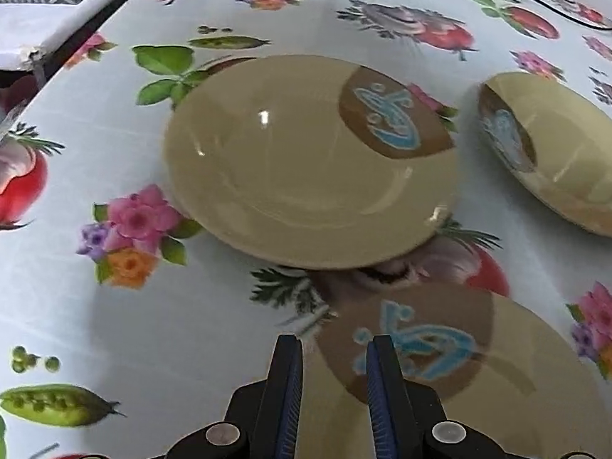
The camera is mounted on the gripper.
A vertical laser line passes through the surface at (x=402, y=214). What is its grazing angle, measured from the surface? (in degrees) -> 70 degrees.
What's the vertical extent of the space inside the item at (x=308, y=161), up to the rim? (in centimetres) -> 1.2 centimetres.
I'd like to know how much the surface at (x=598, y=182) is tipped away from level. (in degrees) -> 5 degrees.
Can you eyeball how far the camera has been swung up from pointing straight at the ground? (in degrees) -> 35 degrees.
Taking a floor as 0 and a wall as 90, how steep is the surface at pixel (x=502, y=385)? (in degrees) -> 10 degrees.
